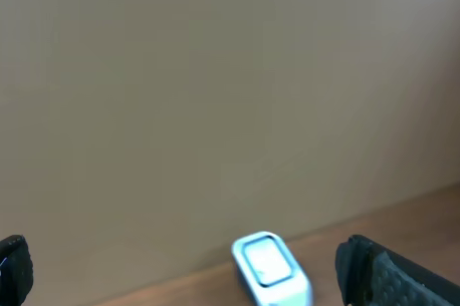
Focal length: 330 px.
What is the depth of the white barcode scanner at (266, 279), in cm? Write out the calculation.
Actual size ≈ 9.5 cm
Edge pixels: (247, 290), (296, 263)
Apparent size = sqrt((296 - 247)^2 + (290 - 263)^2) = 56 px
Depth = focal length * actual size / apparent size = 330 * 9.5 / 56 = 56.0 cm
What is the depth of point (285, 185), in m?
0.617
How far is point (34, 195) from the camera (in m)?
0.465
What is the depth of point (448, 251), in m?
0.615
